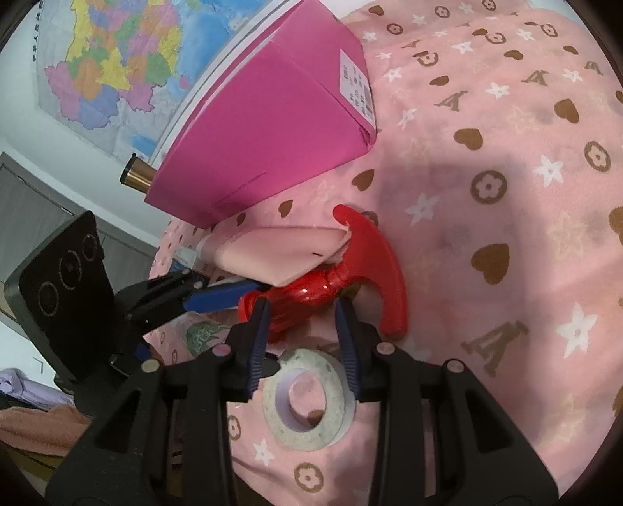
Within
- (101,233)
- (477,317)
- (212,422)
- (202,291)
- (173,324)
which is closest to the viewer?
(212,422)

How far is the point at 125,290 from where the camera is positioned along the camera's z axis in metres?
0.16

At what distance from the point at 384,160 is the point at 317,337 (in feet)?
0.40

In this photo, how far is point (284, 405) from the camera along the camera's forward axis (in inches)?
4.62

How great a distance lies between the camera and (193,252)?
0.27 m

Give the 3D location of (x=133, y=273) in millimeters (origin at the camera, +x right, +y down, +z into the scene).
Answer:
(-1075, 184, 1244)

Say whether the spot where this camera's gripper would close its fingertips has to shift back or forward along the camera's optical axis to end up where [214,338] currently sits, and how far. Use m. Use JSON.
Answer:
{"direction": "forward", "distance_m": 0.033}

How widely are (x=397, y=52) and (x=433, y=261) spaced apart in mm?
254

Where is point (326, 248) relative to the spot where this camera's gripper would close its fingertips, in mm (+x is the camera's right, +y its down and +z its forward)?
(12, -34, 1)

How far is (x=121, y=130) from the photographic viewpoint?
50.0cm

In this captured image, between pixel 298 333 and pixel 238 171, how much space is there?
5.77 inches

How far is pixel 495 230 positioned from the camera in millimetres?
80

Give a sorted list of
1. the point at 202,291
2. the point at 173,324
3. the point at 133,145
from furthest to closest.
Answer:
the point at 133,145 > the point at 173,324 > the point at 202,291

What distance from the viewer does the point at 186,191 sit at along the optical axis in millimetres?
246

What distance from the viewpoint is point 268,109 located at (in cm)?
13.7

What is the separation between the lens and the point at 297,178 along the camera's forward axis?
204 mm

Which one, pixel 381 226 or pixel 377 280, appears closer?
pixel 377 280

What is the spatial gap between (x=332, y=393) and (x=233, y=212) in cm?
23.6

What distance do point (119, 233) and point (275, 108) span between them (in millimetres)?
1557

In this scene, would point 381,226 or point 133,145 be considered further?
point 133,145

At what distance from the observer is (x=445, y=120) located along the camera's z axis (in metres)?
0.12

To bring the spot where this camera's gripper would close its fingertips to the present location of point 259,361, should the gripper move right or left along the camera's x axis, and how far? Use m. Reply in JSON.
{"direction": "left", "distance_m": 0.017}

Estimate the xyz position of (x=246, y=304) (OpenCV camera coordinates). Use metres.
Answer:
(-0.034, 0.037, 0.139)

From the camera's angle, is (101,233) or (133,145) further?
(101,233)

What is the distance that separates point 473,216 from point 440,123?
7.3 cm

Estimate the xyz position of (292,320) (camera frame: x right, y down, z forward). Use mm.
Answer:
(-5, 42, 128)

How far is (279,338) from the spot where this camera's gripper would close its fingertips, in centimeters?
3.1
